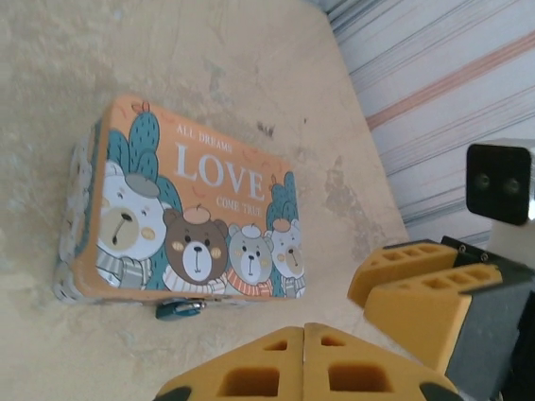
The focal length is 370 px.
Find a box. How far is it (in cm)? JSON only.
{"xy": [181, 212], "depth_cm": 25.0}
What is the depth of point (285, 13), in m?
0.617
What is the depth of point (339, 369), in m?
0.071
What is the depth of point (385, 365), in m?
0.070
